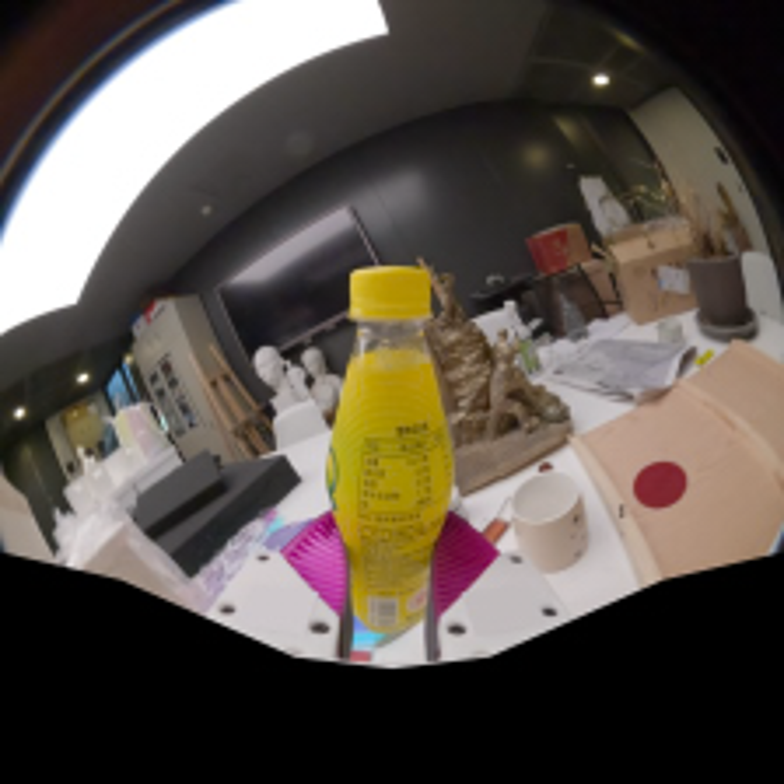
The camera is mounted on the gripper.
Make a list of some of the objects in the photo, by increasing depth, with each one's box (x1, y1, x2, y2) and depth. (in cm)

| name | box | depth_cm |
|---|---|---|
| white mug | [511, 472, 588, 574] | 33.0 |
| brown rock sculpture | [420, 262, 570, 494] | 57.2 |
| newspaper | [550, 340, 696, 402] | 58.7 |
| black box | [133, 452, 224, 539] | 75.1 |
| white plastic bag | [581, 178, 630, 238] | 158.7 |
| cardboard box | [525, 224, 592, 276] | 175.7 |
| black television | [217, 206, 378, 360] | 243.4 |
| white bust statue | [252, 346, 301, 413] | 246.9 |
| white bust statue | [301, 346, 343, 416] | 247.7 |
| white bust statue | [284, 360, 312, 399] | 255.1 |

